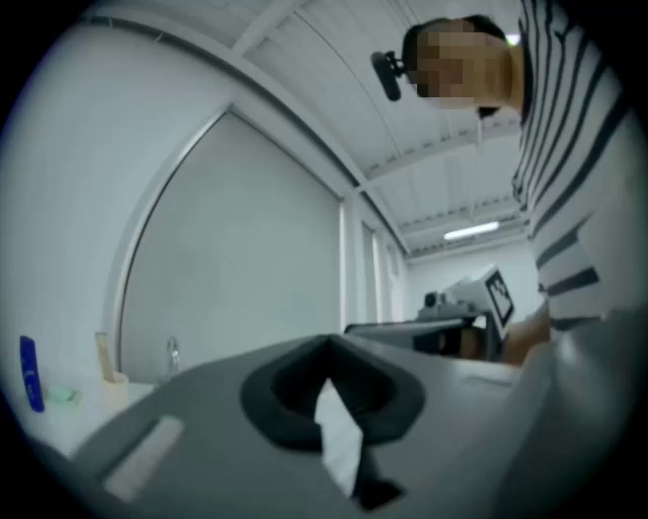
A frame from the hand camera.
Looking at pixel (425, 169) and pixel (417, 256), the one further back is pixel (417, 256).
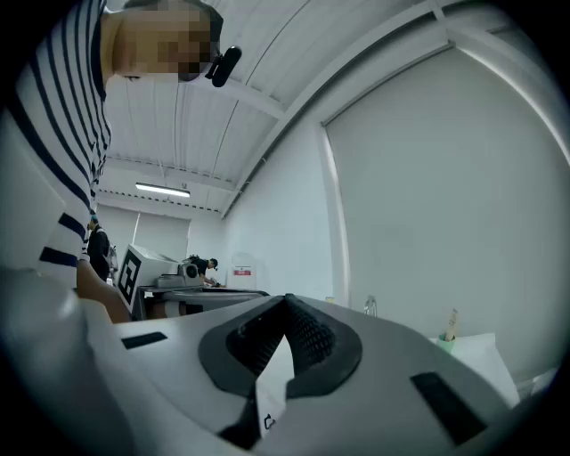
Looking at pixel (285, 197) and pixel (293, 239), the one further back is pixel (285, 197).
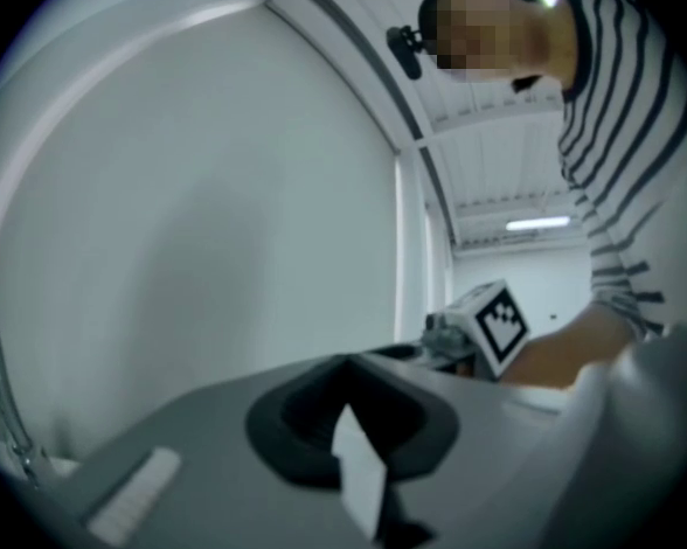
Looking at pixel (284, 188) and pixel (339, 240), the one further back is pixel (339, 240).
